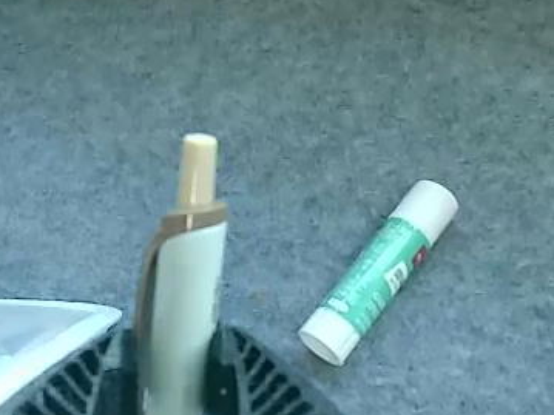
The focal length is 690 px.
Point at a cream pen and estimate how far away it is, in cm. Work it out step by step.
Pixel: (179, 292)
Edges: (136, 355), (205, 363)
Size in pixels = √((205 − 136)² + (363 − 355)²) = 69 px
True size ≈ 1.3 cm
Distance from the camera = focal length × true size ÷ size in pixels = 690 × 1.3 ÷ 69 = 13.0 cm
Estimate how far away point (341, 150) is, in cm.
32.7
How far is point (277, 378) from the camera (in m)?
0.115
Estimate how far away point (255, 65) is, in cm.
37.9
